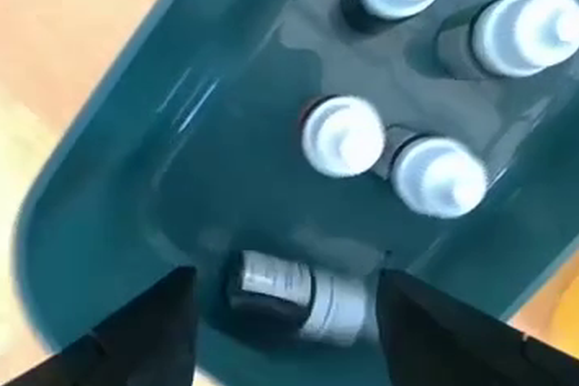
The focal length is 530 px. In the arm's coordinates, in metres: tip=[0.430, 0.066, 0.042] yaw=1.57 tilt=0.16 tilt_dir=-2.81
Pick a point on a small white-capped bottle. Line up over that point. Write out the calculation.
Small white-capped bottle: pixel (298, 303)
Going straight down, the gripper lands at: (286, 228)
Gap right in the image ≈ 0.003 m
Gap up in the image ≈ -0.018 m
Image right, in the arm's axes = (cos(yaw), sin(yaw)) = (cos(1.57), sin(1.57)) = (0.001, 1.000)
Image up, in the arm's axes = (-sin(yaw), cos(yaw)) = (-1.000, 0.001)
Move = gap right × image right + gap up × image up = 0.003 × (0.001, 1.000) + (-0.018) × (-1.000, 0.001) = (0.018, 0.003) m
New position = tip + move = (0.430, 0.066) + (0.018, 0.003) = (0.448, 0.069) m
Length of the move = √(0.018² + 0.003²) = 0.018 m
Lined up already (within 0.02 m)? 0.018 < 0.02, so yes
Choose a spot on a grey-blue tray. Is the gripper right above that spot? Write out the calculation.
Grey-blue tray: pixel (131, 188)
Going straight down, the gripper lands at: (286, 228)
Gap right in the image ≈ -0.045 m
Gap up in the image ≈ 0.013 m
Image right, in the arm's axes = (cos(yaw), sin(yaw)) = (cos(1.57), sin(1.57)) = (0.001, 1.000)
Image up, in the arm's axes = (-sin(yaw), cos(yaw)) = (-1.000, 0.001)
Move = gap right × image right + gap up × image up = -0.045 × (0.001, 1.000) + 0.013 × (-1.000, 0.001) = (-0.013, -0.045) m
New position = tip + move = (0.430, 0.066) + (-0.013, -0.045) = (0.417, 0.021) m
Length of the move = √((-0.013)² + (-0.045)²) = 0.047 m
Lined up (within 0.02 m)? 0.047 ≥ 0.02, so no
